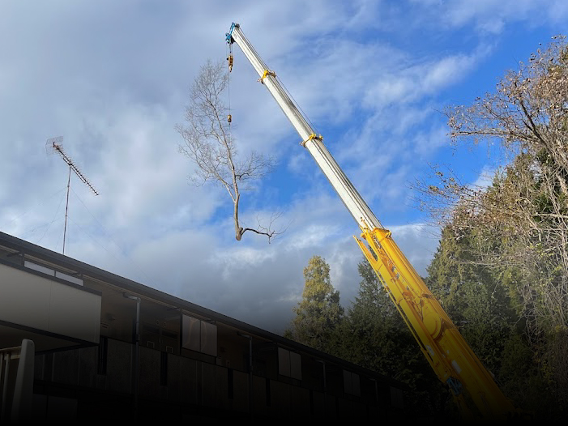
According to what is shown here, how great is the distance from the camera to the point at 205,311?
1713 cm

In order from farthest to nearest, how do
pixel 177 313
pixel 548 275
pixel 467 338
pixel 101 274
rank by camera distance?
pixel 467 338
pixel 548 275
pixel 177 313
pixel 101 274

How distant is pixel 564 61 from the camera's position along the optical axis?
17874mm

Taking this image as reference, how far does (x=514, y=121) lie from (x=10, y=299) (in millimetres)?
14613

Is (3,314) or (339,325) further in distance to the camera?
(339,325)

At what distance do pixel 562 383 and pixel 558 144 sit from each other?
7.67 meters

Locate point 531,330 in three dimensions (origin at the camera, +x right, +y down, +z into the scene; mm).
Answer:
(8861, 4199, 21415)

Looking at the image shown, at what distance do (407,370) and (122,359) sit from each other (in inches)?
1170

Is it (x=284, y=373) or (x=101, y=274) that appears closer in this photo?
(x=101, y=274)

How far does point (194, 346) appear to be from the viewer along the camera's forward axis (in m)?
16.8

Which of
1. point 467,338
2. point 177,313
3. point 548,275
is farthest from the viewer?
point 467,338

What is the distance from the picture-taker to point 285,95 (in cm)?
1852

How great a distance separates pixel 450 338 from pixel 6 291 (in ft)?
31.5

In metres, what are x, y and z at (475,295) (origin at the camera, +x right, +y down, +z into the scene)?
(12.65, 5.44, 39.45)

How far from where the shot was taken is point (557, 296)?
19.1 meters

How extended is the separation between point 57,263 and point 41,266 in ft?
1.10

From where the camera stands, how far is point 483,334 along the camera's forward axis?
38.2 metres

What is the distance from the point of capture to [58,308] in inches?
453

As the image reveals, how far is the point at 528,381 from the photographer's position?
30.9 meters

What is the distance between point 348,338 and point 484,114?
2772 centimetres

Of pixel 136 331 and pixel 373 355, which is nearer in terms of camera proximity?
pixel 136 331

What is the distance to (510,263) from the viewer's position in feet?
64.6

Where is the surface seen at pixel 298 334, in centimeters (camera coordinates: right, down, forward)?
(114, 947, 4631)
